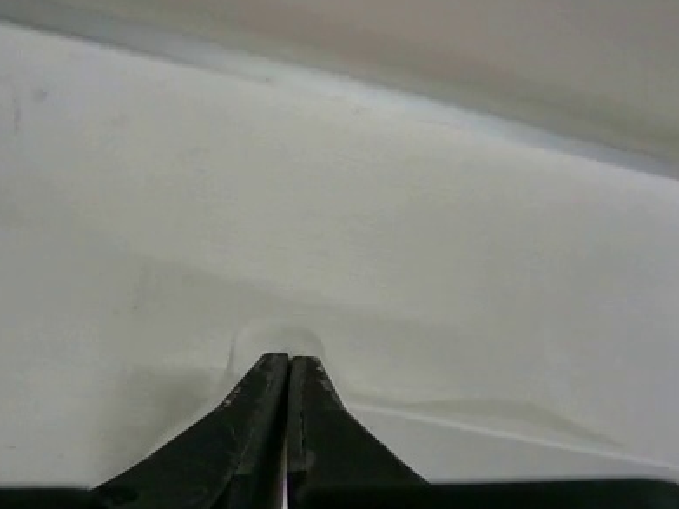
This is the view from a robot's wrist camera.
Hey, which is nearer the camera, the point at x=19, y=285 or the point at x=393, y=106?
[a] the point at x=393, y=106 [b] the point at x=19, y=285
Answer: [b]
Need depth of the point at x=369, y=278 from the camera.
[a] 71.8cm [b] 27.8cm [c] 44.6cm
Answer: [c]
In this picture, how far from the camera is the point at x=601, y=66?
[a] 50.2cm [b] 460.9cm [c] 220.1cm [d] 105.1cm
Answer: [a]
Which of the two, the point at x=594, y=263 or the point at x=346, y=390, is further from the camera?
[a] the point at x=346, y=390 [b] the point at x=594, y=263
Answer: [b]
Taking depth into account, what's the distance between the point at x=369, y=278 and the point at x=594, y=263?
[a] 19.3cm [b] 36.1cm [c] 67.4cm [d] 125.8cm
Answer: [a]
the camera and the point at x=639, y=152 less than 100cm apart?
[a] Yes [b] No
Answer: [a]
